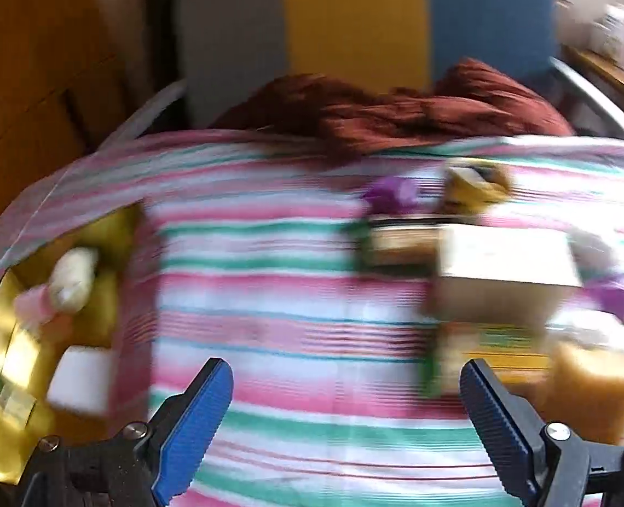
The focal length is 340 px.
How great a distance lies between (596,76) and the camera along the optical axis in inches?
25.45

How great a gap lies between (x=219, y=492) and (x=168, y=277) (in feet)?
0.676

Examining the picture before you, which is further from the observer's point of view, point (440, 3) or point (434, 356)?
point (440, 3)

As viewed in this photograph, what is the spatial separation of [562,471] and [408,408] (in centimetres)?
15.6

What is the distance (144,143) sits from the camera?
0.575 m

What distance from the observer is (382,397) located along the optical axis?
0.658 ft

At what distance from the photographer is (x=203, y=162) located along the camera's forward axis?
0.455 metres

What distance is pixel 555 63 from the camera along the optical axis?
0.658 meters

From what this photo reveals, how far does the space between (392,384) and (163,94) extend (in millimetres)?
1034

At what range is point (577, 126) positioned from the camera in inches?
38.17

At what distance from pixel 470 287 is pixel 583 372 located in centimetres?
9.4

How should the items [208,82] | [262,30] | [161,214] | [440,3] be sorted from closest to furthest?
1. [161,214]
2. [440,3]
3. [262,30]
4. [208,82]

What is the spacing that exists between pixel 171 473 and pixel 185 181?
1.378 feet

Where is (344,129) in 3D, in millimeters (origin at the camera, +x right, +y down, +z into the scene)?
(33, -138, 357)

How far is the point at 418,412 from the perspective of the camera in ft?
0.621

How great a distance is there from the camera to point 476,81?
53.2cm

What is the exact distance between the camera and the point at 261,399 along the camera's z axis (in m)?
0.213

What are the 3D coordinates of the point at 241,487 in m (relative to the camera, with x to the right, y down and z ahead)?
(-0.048, 0.145, 0.172)

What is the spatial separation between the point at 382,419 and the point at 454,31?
914mm

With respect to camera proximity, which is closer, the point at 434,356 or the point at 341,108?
the point at 434,356

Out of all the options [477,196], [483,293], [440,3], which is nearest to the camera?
[483,293]

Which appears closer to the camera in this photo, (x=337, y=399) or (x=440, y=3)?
(x=337, y=399)

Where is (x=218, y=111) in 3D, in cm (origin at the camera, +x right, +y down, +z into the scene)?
(-30.7, -45.7, 99.0)
